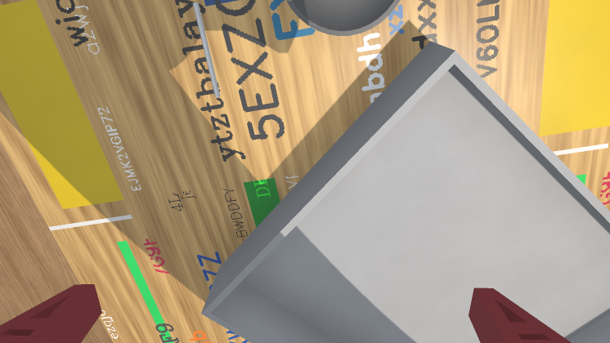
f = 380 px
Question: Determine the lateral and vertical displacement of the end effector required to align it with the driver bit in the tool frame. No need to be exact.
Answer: 70 mm left, then 50 mm up

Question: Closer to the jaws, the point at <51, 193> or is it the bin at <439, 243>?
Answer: The bin

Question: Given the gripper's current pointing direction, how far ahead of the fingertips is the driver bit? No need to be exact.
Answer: Approximately 190 mm

